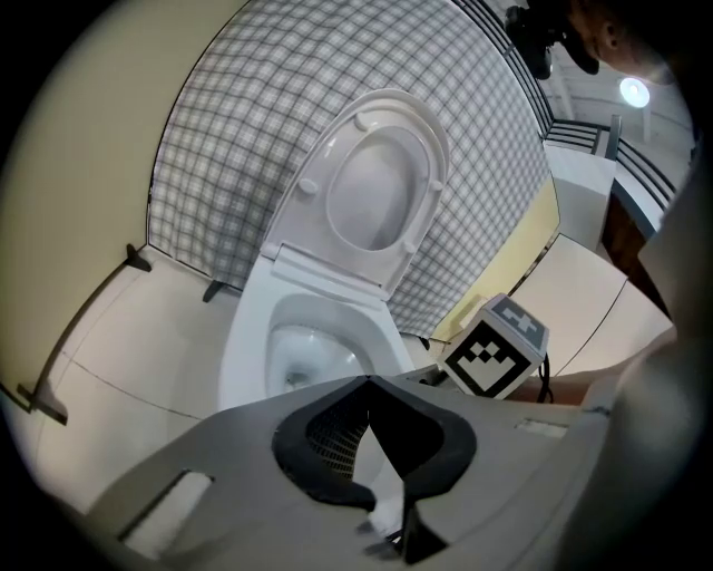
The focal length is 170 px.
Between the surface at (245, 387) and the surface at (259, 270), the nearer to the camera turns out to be the surface at (245, 387).
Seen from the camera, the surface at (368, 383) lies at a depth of 9.6cm.
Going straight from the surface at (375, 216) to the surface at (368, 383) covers 43.4cm.
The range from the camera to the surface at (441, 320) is 126.6cm.
